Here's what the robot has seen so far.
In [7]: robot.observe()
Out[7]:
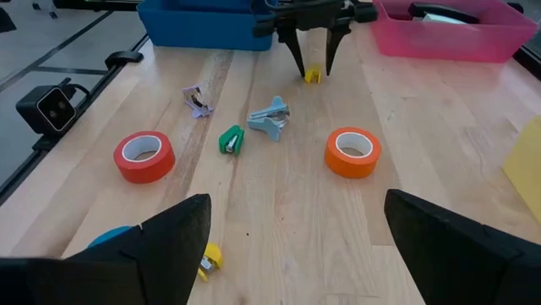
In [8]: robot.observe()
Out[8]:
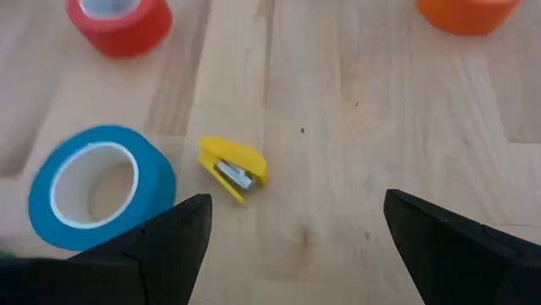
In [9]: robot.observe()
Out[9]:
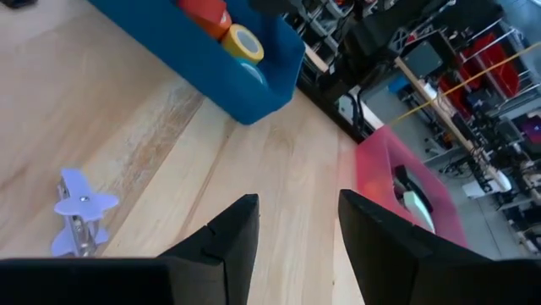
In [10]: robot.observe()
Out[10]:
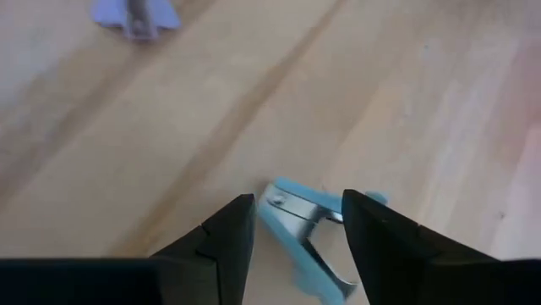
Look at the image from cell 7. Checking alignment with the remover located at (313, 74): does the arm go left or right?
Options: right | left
right
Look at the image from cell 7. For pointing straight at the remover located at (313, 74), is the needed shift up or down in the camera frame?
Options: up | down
up
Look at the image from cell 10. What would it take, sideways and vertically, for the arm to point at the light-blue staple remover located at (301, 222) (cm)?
Right 0.2 centimetres, down 1.3 centimetres.
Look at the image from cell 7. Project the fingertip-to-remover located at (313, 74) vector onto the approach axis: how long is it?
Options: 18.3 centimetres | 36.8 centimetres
36.8 centimetres
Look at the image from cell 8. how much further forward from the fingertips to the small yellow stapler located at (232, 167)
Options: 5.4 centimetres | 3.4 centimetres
3.4 centimetres
